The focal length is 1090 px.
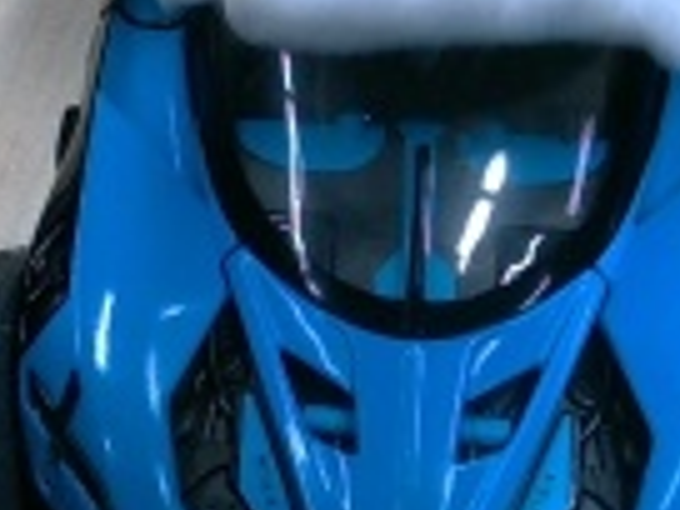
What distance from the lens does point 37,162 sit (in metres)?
0.126

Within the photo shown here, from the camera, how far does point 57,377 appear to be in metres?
0.080

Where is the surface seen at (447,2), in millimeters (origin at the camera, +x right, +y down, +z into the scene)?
(7, -17, 75)

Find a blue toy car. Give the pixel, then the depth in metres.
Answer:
[417, 457], 0.077 metres

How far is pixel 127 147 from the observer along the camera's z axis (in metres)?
0.086

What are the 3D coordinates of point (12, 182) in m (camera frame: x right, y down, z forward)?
(-0.038, -0.008, 0.124)

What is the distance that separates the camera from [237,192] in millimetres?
84

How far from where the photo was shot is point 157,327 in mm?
81

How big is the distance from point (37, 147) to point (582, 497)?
7.8 centimetres

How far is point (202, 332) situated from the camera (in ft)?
0.265

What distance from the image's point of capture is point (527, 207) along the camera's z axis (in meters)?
0.084

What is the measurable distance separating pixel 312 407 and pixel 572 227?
0.079 feet

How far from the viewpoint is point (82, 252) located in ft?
0.271
